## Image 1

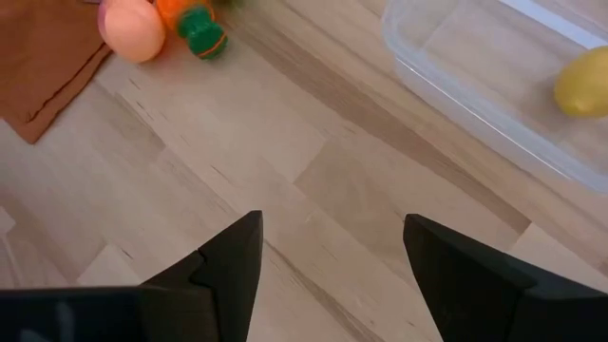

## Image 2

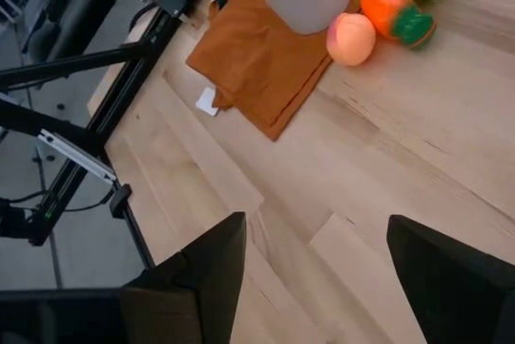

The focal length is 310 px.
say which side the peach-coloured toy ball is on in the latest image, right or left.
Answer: right
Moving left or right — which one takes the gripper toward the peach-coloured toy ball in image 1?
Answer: left
